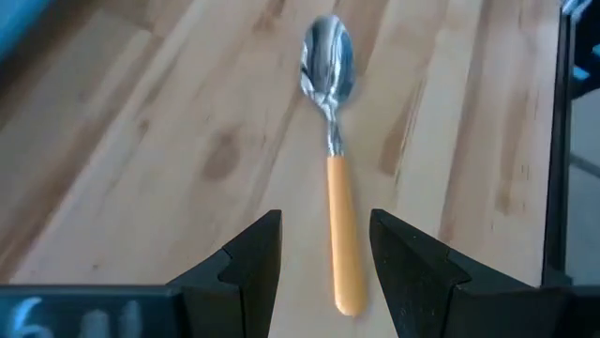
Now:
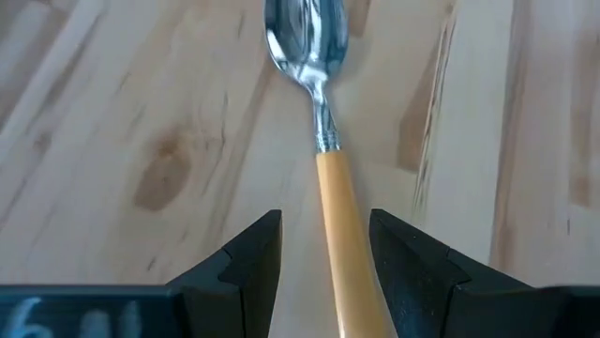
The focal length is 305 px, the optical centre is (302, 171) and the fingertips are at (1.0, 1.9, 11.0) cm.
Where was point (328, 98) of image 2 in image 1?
[337, 119]
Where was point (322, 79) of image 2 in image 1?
[334, 105]
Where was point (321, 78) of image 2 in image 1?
[334, 105]
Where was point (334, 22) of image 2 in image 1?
[347, 69]
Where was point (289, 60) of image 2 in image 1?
[314, 90]
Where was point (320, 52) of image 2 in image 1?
[336, 87]
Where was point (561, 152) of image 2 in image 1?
[492, 175]
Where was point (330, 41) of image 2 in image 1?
[343, 81]
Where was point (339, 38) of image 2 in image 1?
[349, 78]
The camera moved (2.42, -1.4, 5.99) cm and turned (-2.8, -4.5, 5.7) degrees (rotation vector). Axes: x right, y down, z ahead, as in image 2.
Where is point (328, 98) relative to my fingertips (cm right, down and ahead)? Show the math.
Match in image 1: (337, 119)
Lens distortion: small
Corrected for the turn = (337, 119) rotated by (2.8, 4.5, -5.7) degrees = (356, 98)
Shift in x = 356 - 328 = 28 px
Pixels from centre = 356 - 302 = 54 px
Depth = (focal length · move right - pixels from centre · move ahead) / shift = (305 · 2.42 - 54 · 5.99) / 28 = (738.1 - 323.46) / 28 = 414.64 / 28 = 14.8 cm
Right of the camera = (x - centre x) · depth / focal length = (328 - 302) · 14.8 / 305 = 1.3 cm
Down from the camera = (y - centre y) · depth / focal length = (98 - 171) · 14.8 / 305 = -3.5 cm
Offset = (right, down, depth) - fingertips = (1.3, -3.5, 14.8) - (1.0, 1.9, 11.0) = (0.3, -5.4, 3.8) cm
Between the fingers? no
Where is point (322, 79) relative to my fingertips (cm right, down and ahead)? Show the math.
Match in image 1: (334, 105)
Lens distortion: small
Corrected for the turn = (334, 105) rotated by (2.8, 4.5, -5.7) degrees = (351, 84)
Shift in x = 351 - 322 = 29 px
Pixels from centre = 351 - 302 = 49 px
Depth = (focal length · move right - pixels from centre · move ahead) / shift = (305 · 2.42 - 49 · 5.99) / 29 = (738.1 - 293.51) / 29 = 444.59 / 29 = 15.3 cm
Right of the camera = (x - centre x) · depth / focal length = (322 - 302) · 15.3 / 305 = 1.0 cm
Down from the camera = (y - centre y) · depth / focal length = (79 - 171) · 15.3 / 305 = -4.6 cm
Offset = (right, down, depth) - fingertips = (1.0, -4.6, 15.3) - (1.0, 1.9, 11.0) = (0.0, -6.5, 4.3) cm
Between the fingers? no
